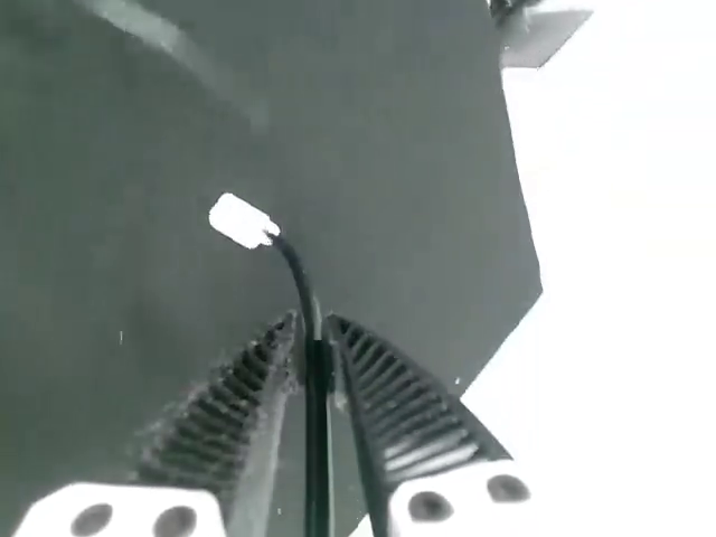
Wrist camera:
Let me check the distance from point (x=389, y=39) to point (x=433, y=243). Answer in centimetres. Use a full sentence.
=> A straight line from point (x=389, y=39) to point (x=433, y=243) would be 17.5 centimeters long.
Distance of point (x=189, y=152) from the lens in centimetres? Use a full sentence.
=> Seen from the camera, point (x=189, y=152) lies at a depth of 29.8 centimeters.
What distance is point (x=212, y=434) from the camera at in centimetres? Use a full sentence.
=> The range from the camera to point (x=212, y=434) is 9.1 centimeters.
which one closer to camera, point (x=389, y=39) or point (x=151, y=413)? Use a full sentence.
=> From the camera's viewpoint, the closer of point (x=389, y=39) and point (x=151, y=413) is point (x=151, y=413).
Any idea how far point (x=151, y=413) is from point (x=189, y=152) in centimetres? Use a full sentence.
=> As the crow flies, point (x=151, y=413) to point (x=189, y=152) is 16.5 centimeters.
